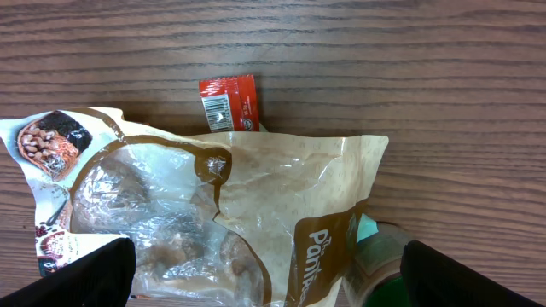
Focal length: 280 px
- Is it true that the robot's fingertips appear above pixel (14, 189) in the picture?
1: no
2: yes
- 1
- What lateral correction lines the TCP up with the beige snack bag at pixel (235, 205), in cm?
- Left: 2.0 centimeters.
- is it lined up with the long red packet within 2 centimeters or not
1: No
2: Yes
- 1
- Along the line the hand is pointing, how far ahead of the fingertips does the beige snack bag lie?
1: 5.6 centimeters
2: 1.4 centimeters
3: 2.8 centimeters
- 1
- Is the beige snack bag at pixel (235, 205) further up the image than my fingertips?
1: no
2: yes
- 2
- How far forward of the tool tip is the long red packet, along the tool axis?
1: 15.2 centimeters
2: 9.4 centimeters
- 2
